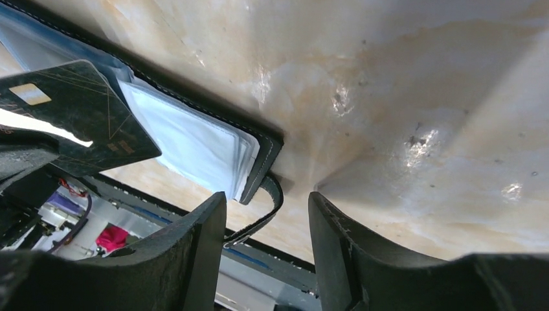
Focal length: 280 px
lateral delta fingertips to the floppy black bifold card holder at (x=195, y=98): 3.2 cm to the left
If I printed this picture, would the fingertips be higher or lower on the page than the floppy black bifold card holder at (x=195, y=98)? lower
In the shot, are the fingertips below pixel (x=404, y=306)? no
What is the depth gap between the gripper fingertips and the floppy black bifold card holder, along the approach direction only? 2.1 cm
